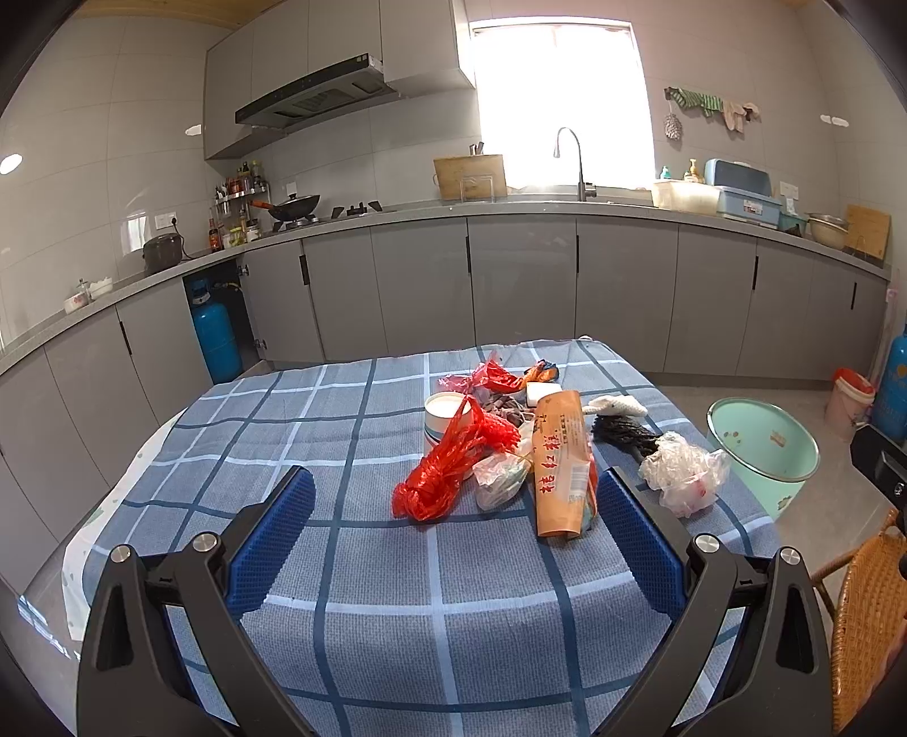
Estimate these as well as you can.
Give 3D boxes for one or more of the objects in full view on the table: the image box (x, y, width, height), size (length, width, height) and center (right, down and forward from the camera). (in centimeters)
red plastic bag: [392, 396, 127, 126], [14.3, 5.2, 7.2], [0.1, 10.4, 35.6] cm
brown paper bag: [532, 391, 63, 146], [13.3, 5.7, 8.5], [10.9, 10.1, 32.8] cm

